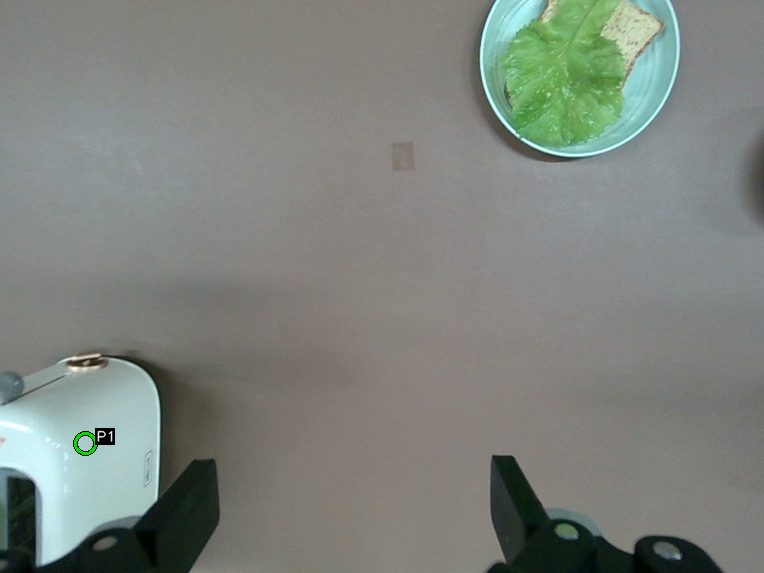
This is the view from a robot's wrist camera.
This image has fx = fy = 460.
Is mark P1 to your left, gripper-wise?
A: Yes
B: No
A: Yes
